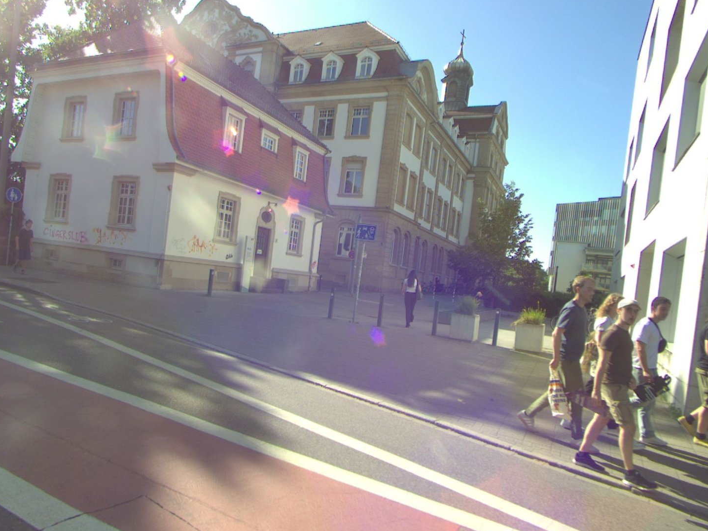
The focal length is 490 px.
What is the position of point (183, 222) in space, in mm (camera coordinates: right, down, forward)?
(-6181, -1495, 17147)

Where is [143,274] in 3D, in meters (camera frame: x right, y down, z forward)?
(-7.53, 0.31, 16.81)

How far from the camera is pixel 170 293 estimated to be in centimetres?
1619

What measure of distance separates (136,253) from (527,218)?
19.6 metres

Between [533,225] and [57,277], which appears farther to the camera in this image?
[533,225]

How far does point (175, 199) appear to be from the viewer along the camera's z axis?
16.7 meters

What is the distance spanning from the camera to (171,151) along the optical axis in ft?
52.9

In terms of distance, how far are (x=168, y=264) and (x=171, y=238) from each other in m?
0.88

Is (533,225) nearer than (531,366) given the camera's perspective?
No

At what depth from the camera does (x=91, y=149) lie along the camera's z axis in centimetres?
1844

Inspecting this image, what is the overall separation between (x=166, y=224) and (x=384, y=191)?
71.8 feet

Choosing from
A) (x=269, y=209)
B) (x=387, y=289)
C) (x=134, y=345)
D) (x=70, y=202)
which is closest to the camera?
(x=134, y=345)

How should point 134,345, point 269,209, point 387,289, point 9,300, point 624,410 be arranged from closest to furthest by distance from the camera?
point 624,410, point 134,345, point 9,300, point 269,209, point 387,289

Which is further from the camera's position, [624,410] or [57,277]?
[57,277]

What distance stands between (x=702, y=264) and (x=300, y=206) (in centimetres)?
1811

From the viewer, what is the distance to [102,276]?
1768 cm

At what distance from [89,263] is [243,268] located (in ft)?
19.5

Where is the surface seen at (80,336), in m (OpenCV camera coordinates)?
(-4.76, 1.18, 8.05)

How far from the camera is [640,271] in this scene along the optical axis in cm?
1565

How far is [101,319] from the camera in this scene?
1028cm

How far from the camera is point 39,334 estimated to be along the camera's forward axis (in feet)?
25.4

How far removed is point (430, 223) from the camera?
4800 cm

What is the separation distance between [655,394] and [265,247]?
18.2 m
